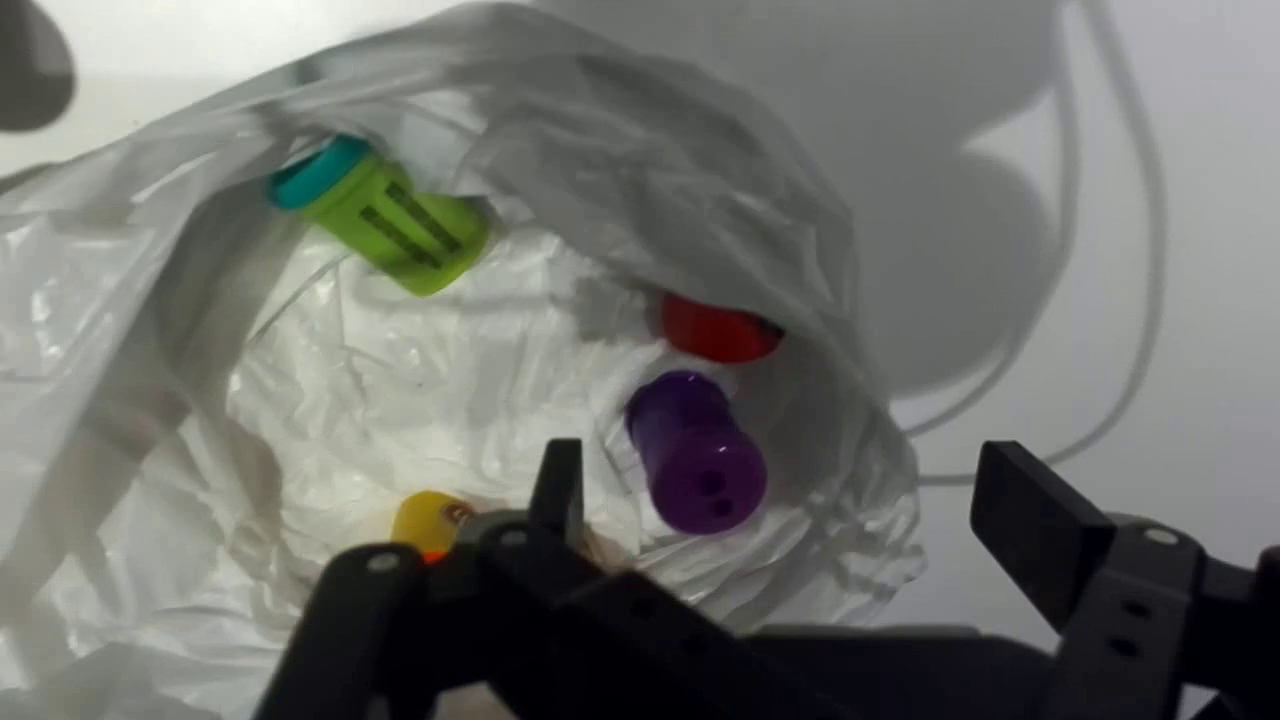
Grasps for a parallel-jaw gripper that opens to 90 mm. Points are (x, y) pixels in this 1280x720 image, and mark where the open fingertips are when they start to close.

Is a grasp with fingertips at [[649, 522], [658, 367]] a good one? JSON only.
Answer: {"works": true}

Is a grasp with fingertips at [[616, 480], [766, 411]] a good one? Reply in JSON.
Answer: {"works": true}

